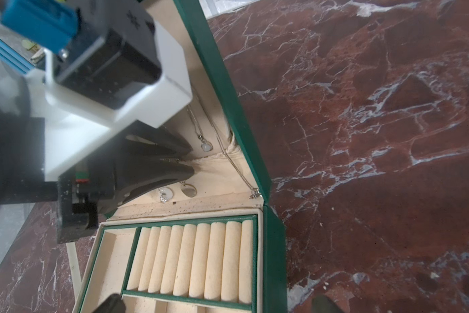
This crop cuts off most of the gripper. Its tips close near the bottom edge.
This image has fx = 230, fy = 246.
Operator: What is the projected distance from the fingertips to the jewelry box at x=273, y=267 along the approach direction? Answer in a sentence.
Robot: The along-axis distance from the fingertips to the jewelry box at x=273, y=267 works out to 7.6 centimetres.
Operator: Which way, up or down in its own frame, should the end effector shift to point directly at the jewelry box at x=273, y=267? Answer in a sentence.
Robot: For pointing at the jewelry box at x=273, y=267, the required vertical shift in gripper coordinates is down.
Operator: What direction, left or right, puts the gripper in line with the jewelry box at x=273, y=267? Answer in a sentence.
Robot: Relative to the end effector, the jewelry box at x=273, y=267 falls on the right.
